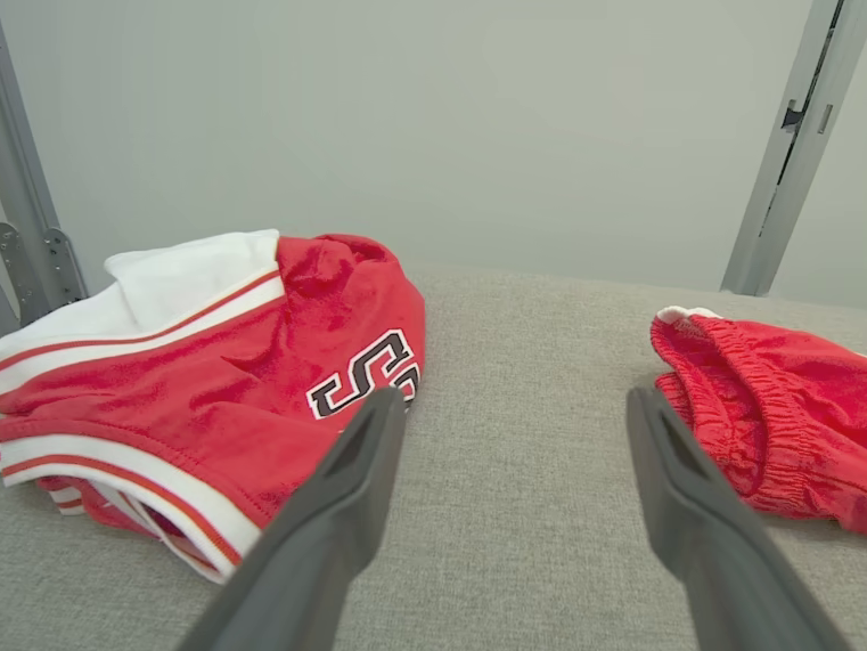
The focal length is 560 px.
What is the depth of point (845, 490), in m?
0.231
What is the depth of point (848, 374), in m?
0.263
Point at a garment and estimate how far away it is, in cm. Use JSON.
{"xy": [176, 390], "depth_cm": 22.1}
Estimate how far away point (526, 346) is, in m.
0.360
